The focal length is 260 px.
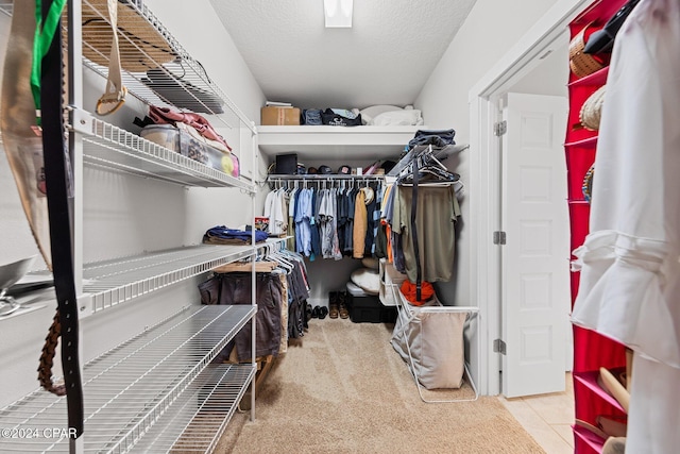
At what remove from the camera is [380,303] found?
9.91 ft

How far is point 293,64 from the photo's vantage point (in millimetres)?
2410

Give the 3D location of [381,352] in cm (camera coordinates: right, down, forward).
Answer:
(37, 111, 230)

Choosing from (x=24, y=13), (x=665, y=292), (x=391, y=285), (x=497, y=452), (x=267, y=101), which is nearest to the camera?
(x=24, y=13)

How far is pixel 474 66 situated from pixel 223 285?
2217 millimetres

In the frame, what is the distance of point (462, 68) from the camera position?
1.97 meters

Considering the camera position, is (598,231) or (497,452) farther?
(497,452)

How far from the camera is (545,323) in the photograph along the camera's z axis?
69.5 inches

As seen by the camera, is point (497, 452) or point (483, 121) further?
point (483, 121)

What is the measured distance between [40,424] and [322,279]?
9.61 feet

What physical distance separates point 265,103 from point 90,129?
2768 mm

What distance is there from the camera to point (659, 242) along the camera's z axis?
51 cm

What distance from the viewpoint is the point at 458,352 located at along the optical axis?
1.79 meters

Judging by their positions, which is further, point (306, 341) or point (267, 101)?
point (267, 101)

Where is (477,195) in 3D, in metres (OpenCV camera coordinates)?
(0.95, -0.22, 1.80)

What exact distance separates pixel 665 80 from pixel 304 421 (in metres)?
1.91

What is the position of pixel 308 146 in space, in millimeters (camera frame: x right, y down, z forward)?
(-346, -892, 2887)

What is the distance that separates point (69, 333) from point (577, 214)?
1331 millimetres

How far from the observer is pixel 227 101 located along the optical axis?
123 centimetres

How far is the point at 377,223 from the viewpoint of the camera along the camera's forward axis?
9.34ft

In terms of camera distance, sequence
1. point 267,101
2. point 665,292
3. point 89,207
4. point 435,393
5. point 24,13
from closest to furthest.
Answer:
point 24,13, point 665,292, point 89,207, point 435,393, point 267,101

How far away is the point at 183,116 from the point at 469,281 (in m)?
2.00

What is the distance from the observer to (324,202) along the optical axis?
2.95 m
